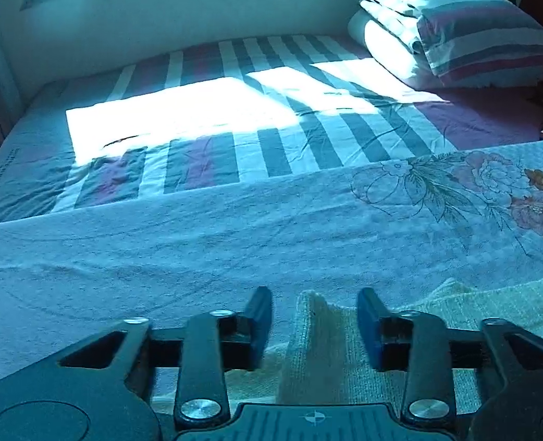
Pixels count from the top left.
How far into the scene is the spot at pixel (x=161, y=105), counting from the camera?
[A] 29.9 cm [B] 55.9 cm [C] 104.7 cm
[C]
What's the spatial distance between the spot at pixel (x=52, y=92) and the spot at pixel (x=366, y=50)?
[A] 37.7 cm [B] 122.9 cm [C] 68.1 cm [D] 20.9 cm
[B]
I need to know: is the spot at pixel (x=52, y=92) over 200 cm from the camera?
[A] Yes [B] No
[B]
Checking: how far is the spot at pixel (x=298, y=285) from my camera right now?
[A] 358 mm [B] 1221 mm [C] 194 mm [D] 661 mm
[C]
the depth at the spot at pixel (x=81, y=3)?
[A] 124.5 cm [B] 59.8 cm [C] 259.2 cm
[A]
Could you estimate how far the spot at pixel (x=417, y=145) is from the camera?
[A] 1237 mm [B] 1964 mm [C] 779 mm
[C]
